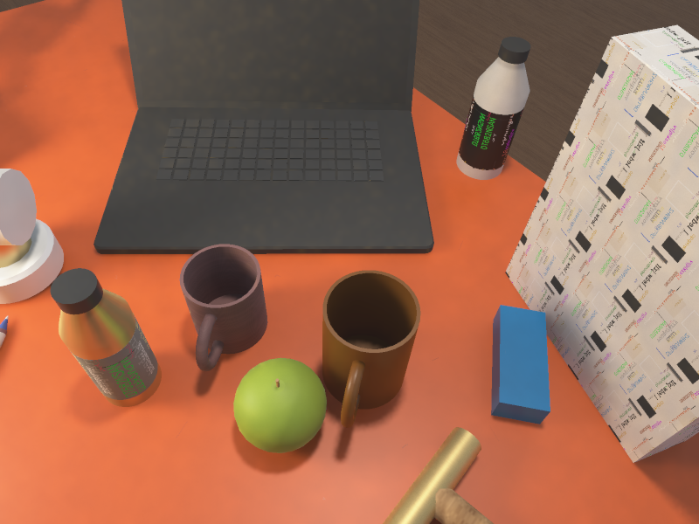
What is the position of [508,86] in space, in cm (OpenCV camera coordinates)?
(16.7, -18.4, 56.6)

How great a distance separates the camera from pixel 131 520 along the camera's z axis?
1.347 feet

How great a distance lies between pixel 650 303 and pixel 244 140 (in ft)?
1.581

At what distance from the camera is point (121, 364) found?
41.5cm

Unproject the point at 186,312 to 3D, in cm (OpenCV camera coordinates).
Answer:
(-15.9, 4.9, 52.7)

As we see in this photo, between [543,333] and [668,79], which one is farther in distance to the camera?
[543,333]

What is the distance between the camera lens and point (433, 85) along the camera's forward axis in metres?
2.338

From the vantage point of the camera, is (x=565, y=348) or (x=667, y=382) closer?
(x=667, y=382)

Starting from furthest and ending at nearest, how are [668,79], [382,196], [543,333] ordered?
1. [382,196]
2. [543,333]
3. [668,79]

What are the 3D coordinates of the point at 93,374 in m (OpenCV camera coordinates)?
(-0.199, 0.087, 0.418)

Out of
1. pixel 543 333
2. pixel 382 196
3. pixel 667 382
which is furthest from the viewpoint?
pixel 382 196

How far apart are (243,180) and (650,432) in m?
0.472

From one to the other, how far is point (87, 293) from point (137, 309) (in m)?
0.167

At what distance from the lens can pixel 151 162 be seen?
63.7 cm

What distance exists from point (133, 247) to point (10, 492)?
0.243 metres

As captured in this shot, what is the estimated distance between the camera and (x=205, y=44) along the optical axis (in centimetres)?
67.1

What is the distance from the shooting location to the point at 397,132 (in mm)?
692

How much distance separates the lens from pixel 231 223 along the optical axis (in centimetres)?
58.4

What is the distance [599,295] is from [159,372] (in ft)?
1.250

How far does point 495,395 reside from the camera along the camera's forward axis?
470 mm

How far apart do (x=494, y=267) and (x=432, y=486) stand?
25.2 cm

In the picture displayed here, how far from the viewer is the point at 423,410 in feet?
1.558

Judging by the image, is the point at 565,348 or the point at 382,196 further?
the point at 382,196
